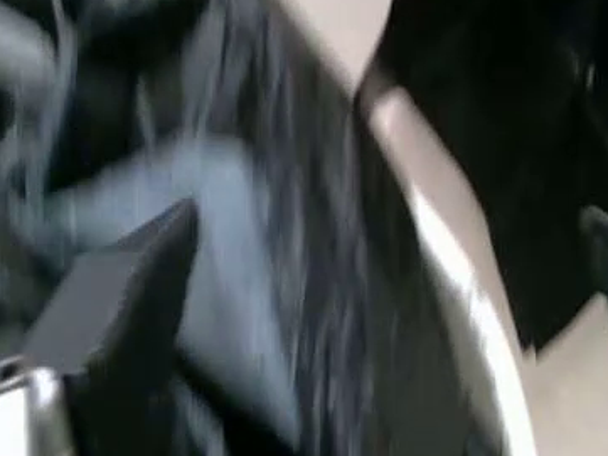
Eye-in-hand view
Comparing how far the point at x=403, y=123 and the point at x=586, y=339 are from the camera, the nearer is the point at x=586, y=339.
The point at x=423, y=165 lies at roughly 0.497 meters from the camera.
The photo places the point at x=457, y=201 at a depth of 0.477 meters.
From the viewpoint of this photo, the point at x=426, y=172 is 0.496 meters away.
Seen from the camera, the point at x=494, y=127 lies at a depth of 0.420 meters.
